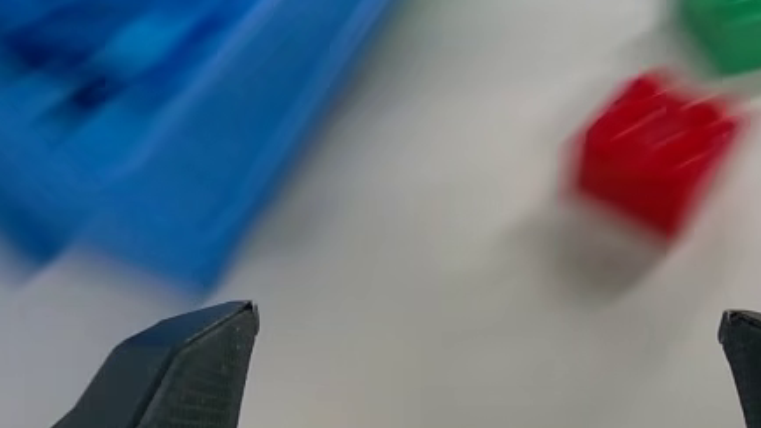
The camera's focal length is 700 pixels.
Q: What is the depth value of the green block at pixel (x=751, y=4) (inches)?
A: 7.4 in.
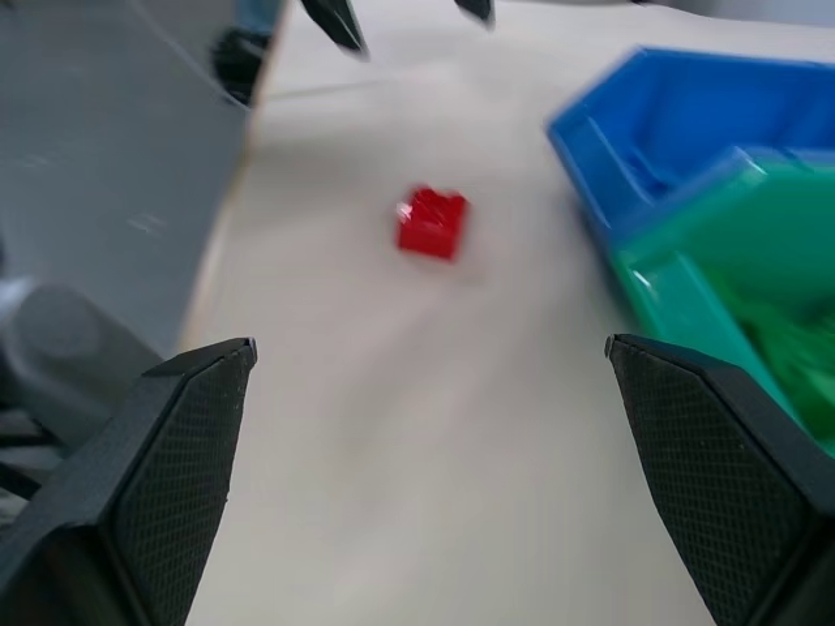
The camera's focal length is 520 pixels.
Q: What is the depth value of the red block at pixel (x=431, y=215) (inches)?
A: 10.5 in.
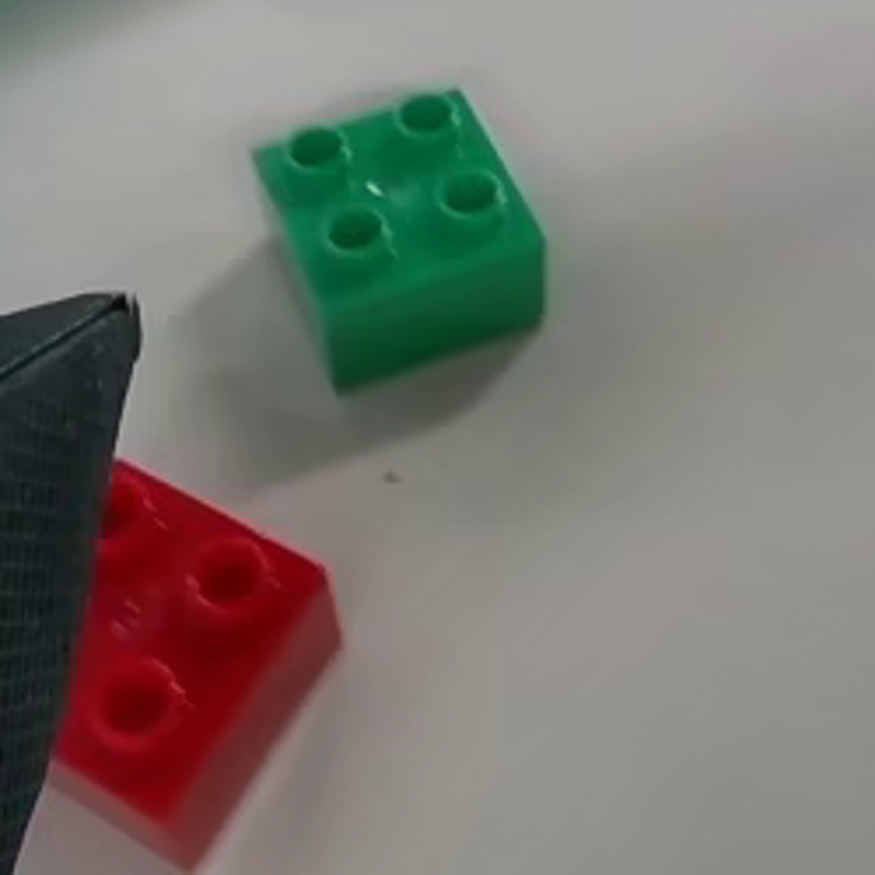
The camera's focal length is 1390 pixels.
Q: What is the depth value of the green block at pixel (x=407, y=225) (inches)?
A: 7.5 in.
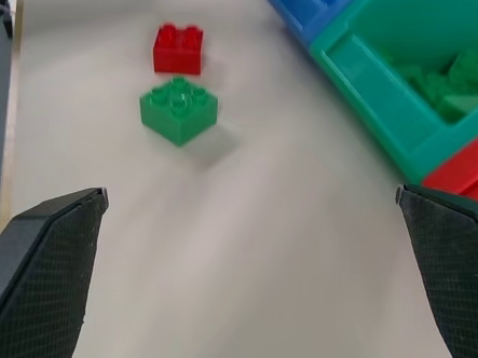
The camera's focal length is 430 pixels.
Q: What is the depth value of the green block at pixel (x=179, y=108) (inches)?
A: 9.6 in.
